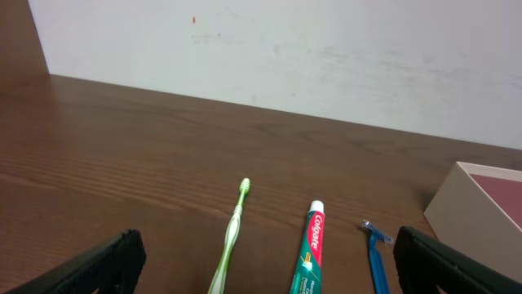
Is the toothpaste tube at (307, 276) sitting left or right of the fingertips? right
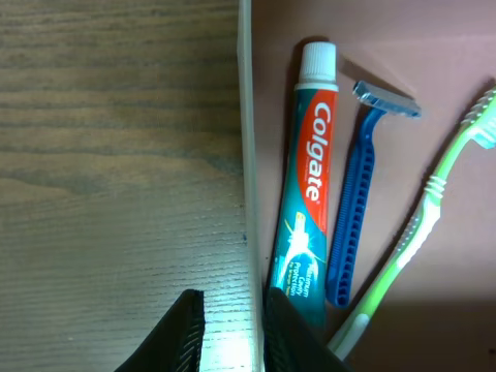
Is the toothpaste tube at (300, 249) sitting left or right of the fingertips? right
